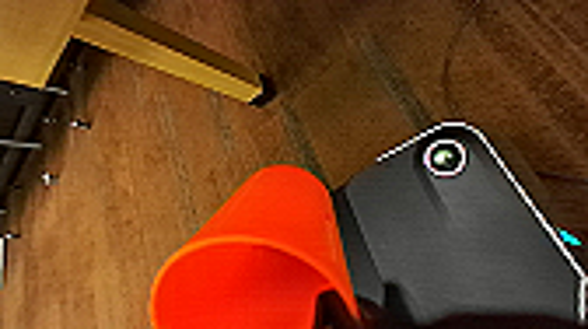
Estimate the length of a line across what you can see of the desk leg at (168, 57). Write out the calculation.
Physical span ≈ 8.3 cm
Edge pixels: (164, 69), (177, 36)
Apparent span = √((177 - 164)² + (69 - 36)²) = 35 px
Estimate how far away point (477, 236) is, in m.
0.41
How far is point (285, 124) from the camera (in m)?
1.04
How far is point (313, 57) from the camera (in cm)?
99.0
